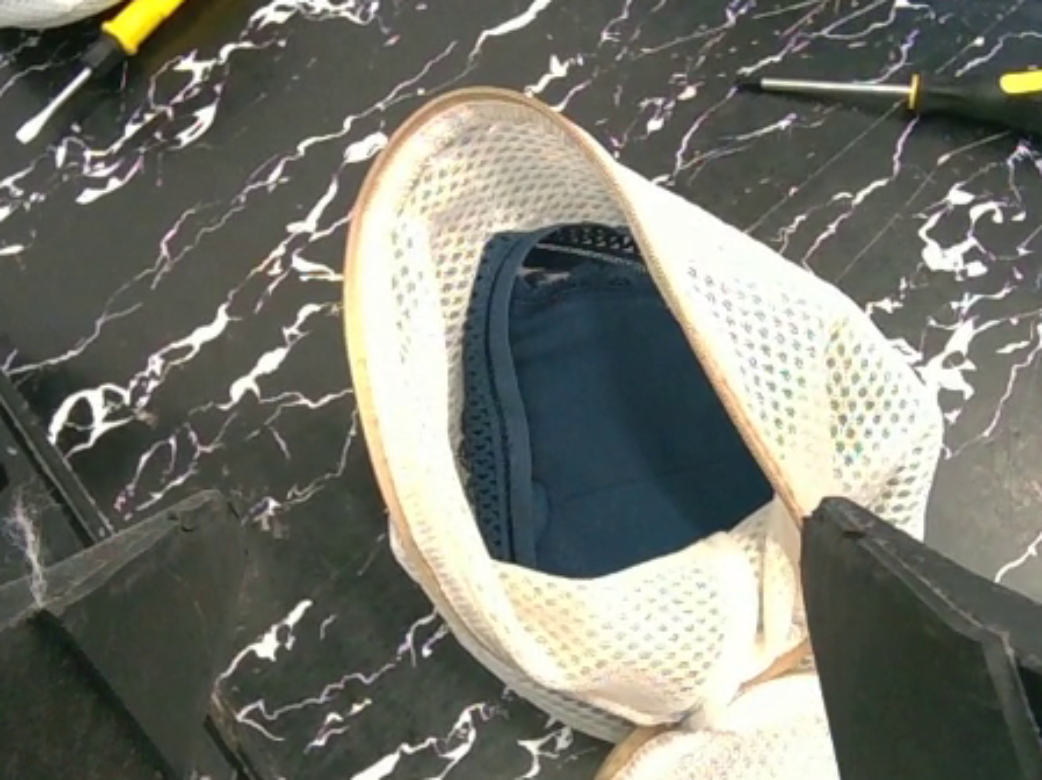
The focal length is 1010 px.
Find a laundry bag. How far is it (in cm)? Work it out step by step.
Pixel: (630, 648)
Edges: (462, 642), (725, 223)
Apparent size = √((725 − 462)² + (642 − 223)²) = 495 px
Real size ≈ 14.0 cm
Depth = focal length × real size / apparent size = 1010 × 14.0 / 495 = 28.6 cm
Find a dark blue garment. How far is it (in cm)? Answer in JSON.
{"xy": [611, 470], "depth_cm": 33.7}
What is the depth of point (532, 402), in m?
0.33
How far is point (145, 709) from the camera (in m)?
0.11
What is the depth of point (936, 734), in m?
0.10
